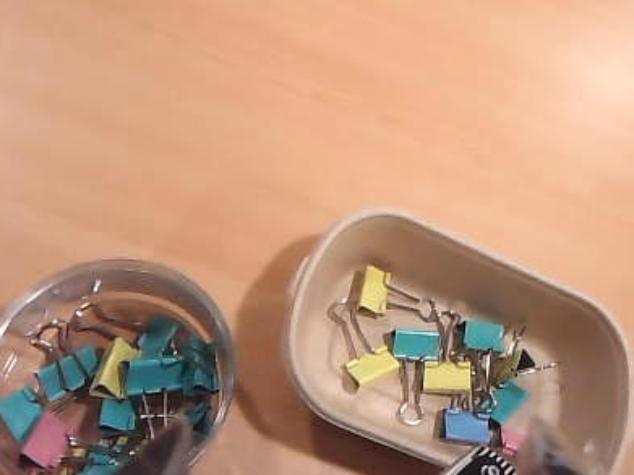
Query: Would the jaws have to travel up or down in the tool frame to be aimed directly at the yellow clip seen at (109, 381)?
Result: down
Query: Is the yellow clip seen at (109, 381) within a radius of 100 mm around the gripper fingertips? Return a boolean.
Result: false
